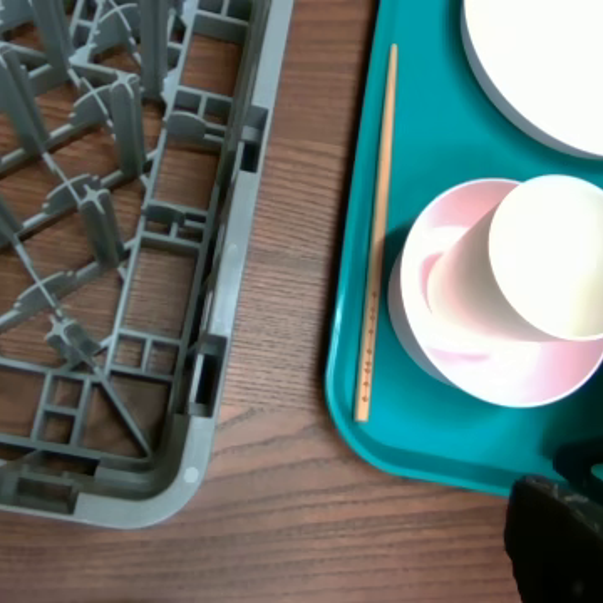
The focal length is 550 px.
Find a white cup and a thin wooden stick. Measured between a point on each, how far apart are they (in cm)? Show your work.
White cup: at (540, 277), depth ≈ 23.5 cm
Thin wooden stick: at (372, 300), depth ≈ 31.0 cm
Difference across the image ≈ 5.7 cm
Depth difference = 31.0 - 23.5 = 7.5 cm
Straight-line distance = sqrt(difference across the image^2 + depth difference^2) = sqrt(5.7^2 + 7.5^2) = 9.4 cm
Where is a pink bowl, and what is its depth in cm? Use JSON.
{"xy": [518, 374], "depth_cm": 28.3}
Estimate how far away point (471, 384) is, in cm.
26.9
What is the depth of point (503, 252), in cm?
23.4
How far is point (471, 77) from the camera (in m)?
0.36
